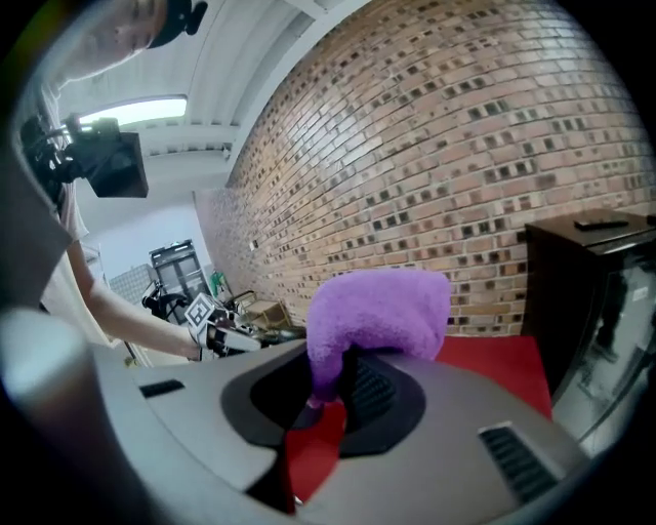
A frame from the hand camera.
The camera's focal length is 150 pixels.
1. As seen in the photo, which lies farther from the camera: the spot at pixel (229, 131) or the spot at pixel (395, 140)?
The spot at pixel (229, 131).
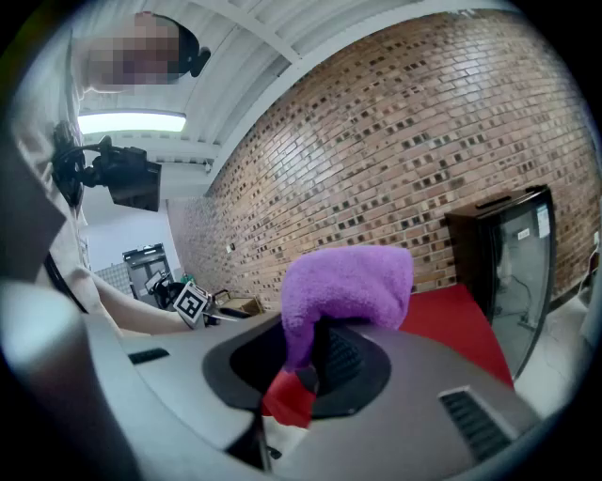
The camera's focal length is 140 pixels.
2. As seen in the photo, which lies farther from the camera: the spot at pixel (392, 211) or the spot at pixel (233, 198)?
The spot at pixel (233, 198).
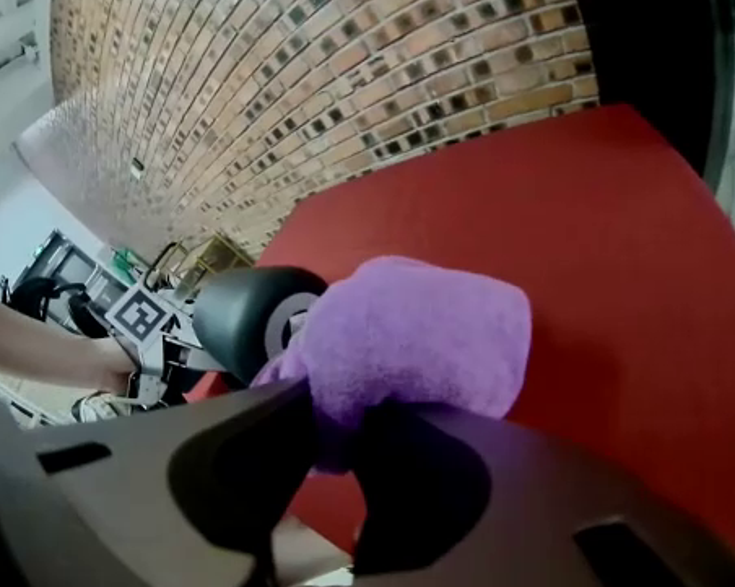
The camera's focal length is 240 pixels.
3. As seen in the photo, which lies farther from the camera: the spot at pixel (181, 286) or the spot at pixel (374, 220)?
The spot at pixel (181, 286).
